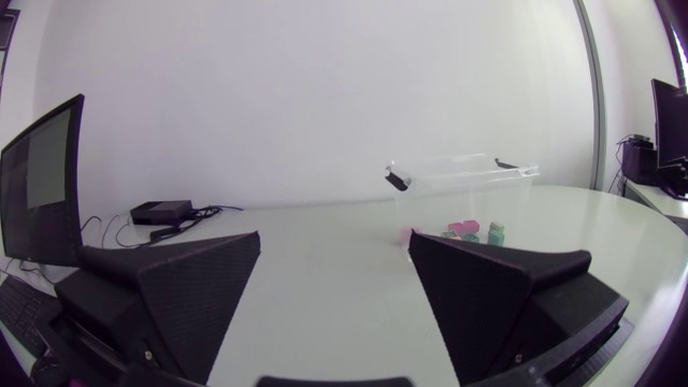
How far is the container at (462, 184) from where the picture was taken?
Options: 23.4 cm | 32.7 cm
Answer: 32.7 cm
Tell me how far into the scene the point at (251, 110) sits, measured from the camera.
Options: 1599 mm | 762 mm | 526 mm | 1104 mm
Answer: 762 mm
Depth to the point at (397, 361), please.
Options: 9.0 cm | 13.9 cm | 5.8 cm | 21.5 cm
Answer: 21.5 cm
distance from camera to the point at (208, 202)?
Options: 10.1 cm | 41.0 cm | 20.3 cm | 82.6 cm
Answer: 82.6 cm
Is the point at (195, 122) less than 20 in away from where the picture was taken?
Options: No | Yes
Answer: No
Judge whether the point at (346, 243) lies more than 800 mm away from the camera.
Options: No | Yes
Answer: No
